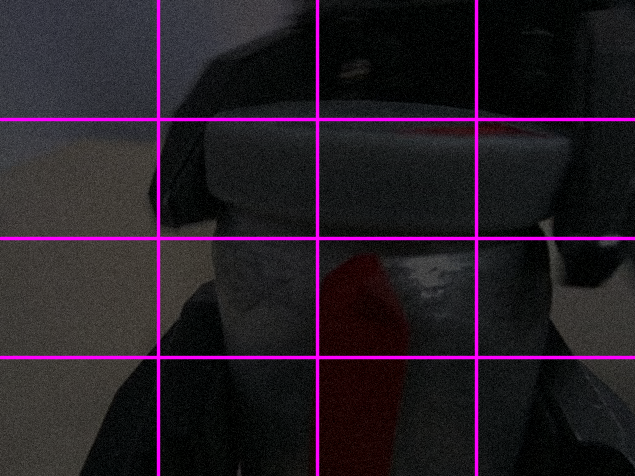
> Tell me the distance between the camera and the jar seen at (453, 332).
From where the picture was taken, the jar seen at (453, 332) is about 5.6 cm away.
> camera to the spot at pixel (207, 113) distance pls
The camera is separated from the spot at pixel (207, 113) by 7.6 cm.
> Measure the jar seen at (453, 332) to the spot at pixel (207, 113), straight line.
The segment joining the jar seen at (453, 332) and the spot at pixel (207, 113) has a length of 4.9 cm.
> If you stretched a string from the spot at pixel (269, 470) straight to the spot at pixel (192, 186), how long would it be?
The segment joining the spot at pixel (269, 470) and the spot at pixel (192, 186) has a length of 4.1 cm.
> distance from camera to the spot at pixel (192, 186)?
The spot at pixel (192, 186) has a depth from the camera of 6.9 cm.
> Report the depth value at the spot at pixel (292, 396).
The z-distance from the camera to the spot at pixel (292, 396) is 6.0 cm.
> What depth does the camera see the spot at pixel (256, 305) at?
The estimated depth of the spot at pixel (256, 305) from the camera is 6.0 cm.
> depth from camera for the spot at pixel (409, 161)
The spot at pixel (409, 161) appears at a camera distance of 5.2 cm.
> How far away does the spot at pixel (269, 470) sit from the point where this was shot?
Judging by eye, the spot at pixel (269, 470) is 6.5 cm from the camera.
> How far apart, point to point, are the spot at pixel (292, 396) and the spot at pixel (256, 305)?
distance from the spot at pixel (292, 396) to the spot at pixel (256, 305) is roughly 1.2 cm
